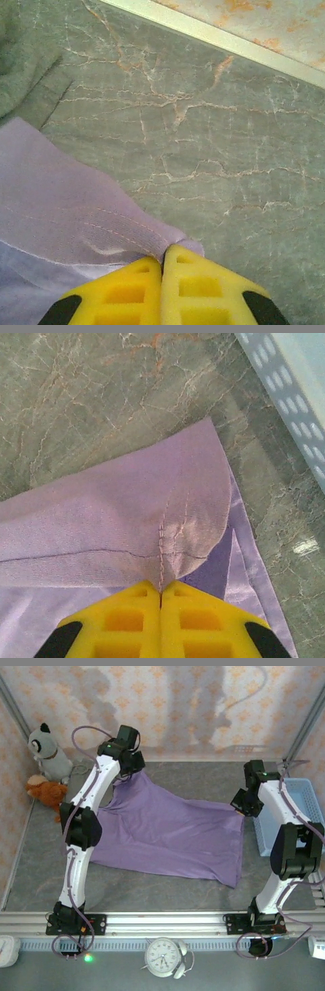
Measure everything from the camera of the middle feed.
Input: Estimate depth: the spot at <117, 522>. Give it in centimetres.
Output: 16.5
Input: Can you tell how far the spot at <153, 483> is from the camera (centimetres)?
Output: 17.1
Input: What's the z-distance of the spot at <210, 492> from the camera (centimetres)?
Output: 15.8
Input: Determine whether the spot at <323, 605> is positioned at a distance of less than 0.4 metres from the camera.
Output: Yep
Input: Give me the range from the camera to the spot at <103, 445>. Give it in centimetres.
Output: 19.1
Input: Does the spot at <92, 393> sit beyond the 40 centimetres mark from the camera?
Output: Nope
